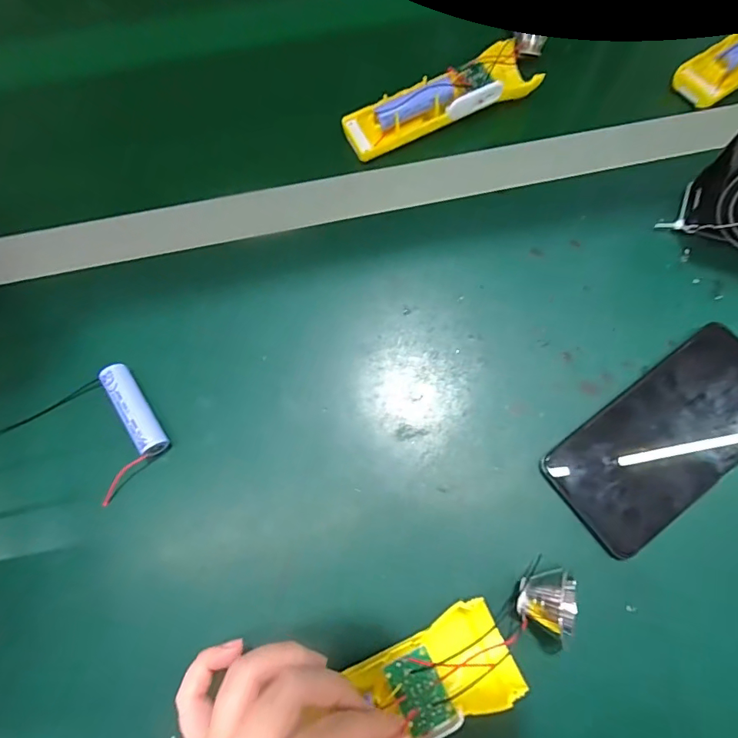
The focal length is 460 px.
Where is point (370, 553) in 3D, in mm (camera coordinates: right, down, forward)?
(1, 117, 292)

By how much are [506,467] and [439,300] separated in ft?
0.412

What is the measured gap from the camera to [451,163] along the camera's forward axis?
0.378m

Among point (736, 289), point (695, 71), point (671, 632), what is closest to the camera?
point (671, 632)

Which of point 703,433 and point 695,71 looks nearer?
point 703,433

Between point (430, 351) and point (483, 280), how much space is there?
0.069m

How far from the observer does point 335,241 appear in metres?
0.347

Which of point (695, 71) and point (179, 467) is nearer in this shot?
point (179, 467)

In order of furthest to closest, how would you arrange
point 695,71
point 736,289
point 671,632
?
point 695,71
point 736,289
point 671,632

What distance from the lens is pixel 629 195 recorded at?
1.168 ft

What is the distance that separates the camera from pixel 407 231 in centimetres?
34.7

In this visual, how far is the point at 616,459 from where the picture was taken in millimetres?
284

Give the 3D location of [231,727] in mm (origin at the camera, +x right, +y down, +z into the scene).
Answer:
(-61, 158, 202)

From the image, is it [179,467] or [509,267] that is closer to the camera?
[179,467]

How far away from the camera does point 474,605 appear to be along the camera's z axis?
248mm

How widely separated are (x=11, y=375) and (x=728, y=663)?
0.495m

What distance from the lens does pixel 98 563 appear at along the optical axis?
29.5 cm

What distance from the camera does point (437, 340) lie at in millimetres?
326

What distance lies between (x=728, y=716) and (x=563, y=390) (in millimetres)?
199

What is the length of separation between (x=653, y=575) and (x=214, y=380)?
30.4 centimetres

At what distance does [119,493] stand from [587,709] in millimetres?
309

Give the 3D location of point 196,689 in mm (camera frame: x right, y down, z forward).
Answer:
(-83, 155, 222)

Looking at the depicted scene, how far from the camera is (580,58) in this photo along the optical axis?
2.728ft
